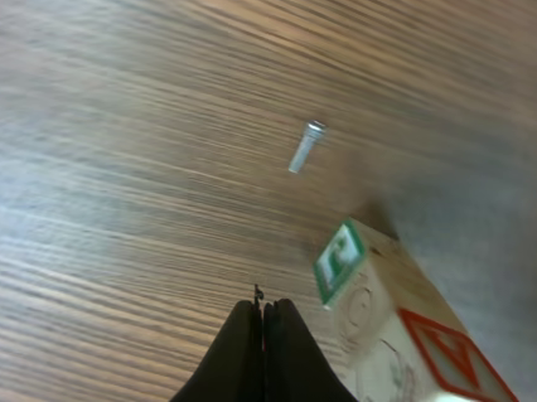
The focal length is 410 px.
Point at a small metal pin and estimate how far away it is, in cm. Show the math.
Position in the image: (314, 126)
Opposite edges: (294, 171), (318, 123)
Span in pixels = sqrt((318 - 294)**2 + (171 - 123)**2) = 54 px
True span ~ 2.2 cm
Depth = focal length * true span / span in pixels = 410 * 2.2 / 54 = 16.7 cm
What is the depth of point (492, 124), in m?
0.17
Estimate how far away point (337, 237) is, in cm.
17.8
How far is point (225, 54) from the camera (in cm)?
15.2
